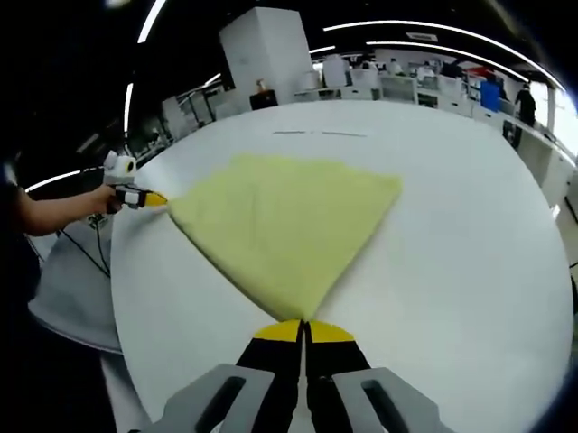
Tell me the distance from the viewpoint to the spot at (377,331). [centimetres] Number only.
11.2

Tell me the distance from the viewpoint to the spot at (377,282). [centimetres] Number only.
13.8

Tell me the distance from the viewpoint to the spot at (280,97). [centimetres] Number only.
232.8

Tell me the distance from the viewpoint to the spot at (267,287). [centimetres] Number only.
14.8

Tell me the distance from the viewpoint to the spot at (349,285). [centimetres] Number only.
14.3

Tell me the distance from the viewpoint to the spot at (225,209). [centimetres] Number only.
24.1

